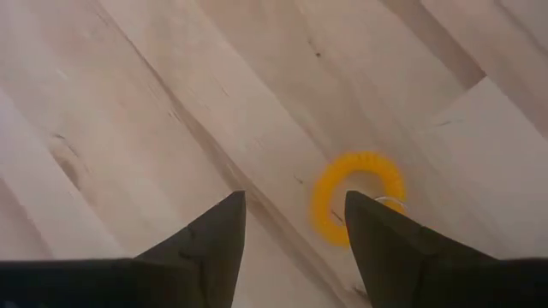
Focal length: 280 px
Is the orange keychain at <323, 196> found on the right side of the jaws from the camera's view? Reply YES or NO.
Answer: YES
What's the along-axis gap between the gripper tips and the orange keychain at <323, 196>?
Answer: 0.053 metres
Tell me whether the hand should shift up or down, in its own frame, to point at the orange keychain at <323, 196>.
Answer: down
